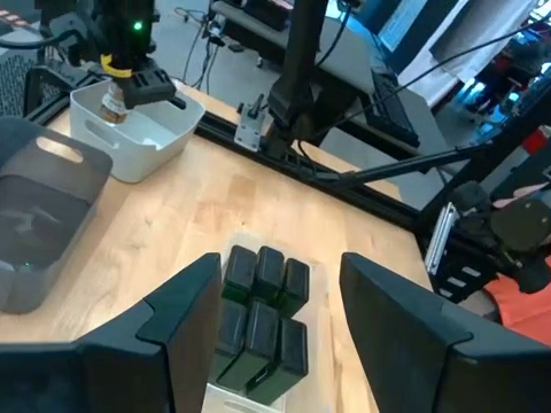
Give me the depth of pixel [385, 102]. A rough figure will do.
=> About 109 centimeters
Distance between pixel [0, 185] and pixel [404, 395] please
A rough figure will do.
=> About 51 centimeters
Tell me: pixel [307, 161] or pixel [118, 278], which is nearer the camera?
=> Pixel [118, 278]
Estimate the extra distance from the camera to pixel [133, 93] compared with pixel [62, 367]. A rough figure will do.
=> About 39 centimeters
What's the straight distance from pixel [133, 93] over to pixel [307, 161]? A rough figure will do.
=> About 44 centimeters
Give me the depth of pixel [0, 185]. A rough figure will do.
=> About 42 centimeters
